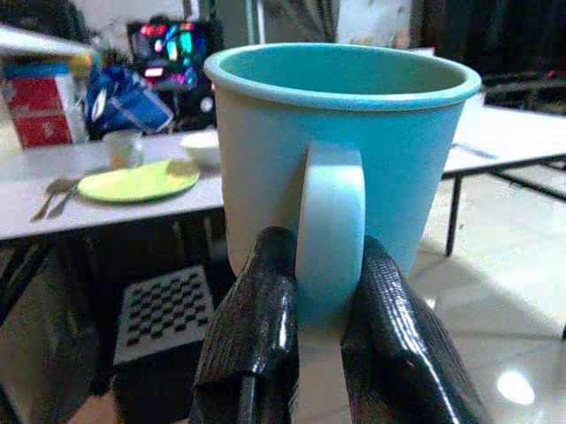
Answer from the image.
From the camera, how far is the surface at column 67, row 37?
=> It's 1.158 metres away.
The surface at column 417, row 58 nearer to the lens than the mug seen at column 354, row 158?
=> no
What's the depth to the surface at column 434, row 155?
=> Around 0.102 metres.
